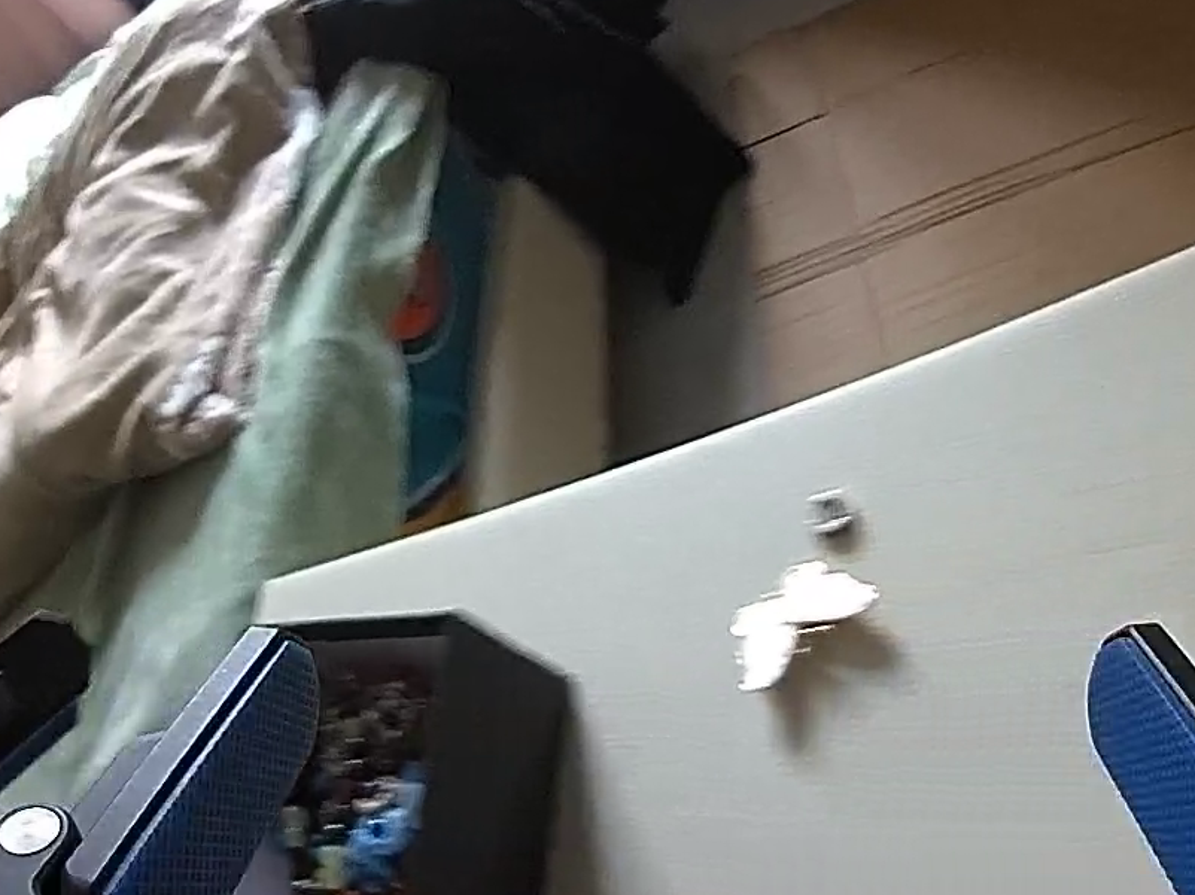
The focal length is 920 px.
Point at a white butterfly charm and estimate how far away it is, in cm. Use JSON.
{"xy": [820, 596], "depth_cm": 25.7}
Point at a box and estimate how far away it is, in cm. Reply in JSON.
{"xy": [440, 724], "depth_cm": 22.5}
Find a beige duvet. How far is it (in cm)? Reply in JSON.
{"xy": [84, 353], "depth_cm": 53.9}
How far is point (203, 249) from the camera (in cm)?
61.9
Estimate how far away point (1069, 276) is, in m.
0.812
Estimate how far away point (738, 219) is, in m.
1.091
